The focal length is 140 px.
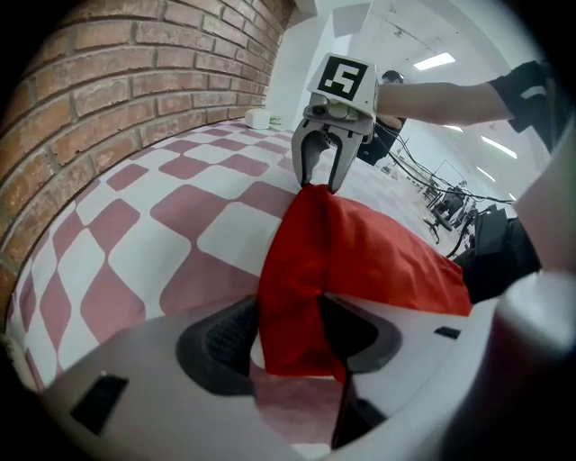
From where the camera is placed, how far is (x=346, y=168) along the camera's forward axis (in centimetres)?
17.5

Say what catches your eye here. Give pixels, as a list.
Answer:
- brick wall [118, 82]

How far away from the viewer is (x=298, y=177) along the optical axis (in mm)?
213

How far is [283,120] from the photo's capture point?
0.67 m

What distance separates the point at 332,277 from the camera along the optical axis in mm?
110

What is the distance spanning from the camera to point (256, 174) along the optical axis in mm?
222

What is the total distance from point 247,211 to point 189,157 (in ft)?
0.61

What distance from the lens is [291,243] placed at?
5.04 inches

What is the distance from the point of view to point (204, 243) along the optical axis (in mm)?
122

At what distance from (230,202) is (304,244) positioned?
11.0 centimetres

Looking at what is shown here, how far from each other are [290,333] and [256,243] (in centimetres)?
8.9

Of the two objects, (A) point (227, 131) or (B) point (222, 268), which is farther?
(A) point (227, 131)

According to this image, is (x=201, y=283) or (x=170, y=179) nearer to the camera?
(x=201, y=283)

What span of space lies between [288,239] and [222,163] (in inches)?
7.83

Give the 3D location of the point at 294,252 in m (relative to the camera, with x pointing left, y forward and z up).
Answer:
(-0.005, 0.122, -0.020)

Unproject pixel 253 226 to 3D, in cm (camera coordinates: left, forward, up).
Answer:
(4.1, 15.2, 0.4)

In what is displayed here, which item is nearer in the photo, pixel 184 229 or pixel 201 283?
pixel 201 283

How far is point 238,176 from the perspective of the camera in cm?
20.6
